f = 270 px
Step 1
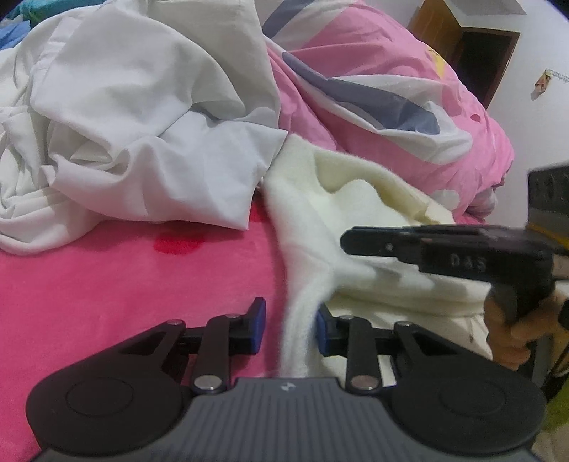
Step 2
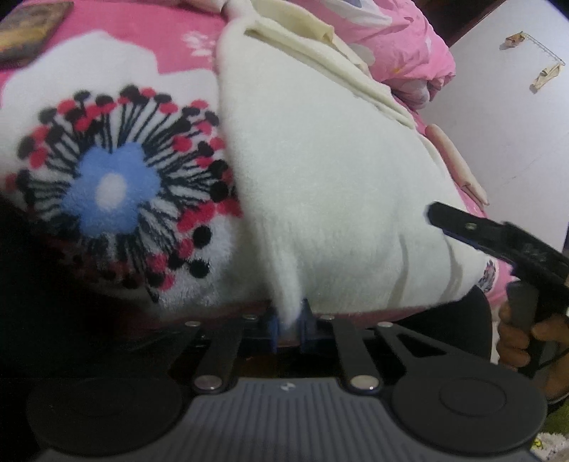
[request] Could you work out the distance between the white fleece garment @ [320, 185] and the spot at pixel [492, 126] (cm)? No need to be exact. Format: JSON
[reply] {"value_cm": 186}
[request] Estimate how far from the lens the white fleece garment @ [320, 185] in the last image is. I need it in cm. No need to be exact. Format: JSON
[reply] {"value_cm": 16}
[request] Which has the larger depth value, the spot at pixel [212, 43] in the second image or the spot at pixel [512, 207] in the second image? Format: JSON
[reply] {"value": "spot at pixel [512, 207] in the second image"}
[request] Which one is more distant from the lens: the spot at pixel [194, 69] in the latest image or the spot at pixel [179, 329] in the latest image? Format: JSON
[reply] {"value": "spot at pixel [194, 69] in the latest image"}
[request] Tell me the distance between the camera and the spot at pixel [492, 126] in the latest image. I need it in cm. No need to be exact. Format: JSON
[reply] {"value_cm": 122}
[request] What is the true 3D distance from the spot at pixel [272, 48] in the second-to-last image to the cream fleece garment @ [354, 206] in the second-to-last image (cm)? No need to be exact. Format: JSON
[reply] {"value_cm": 22}
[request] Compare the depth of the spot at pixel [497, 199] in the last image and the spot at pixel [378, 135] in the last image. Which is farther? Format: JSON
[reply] {"value": "spot at pixel [497, 199] in the last image"}
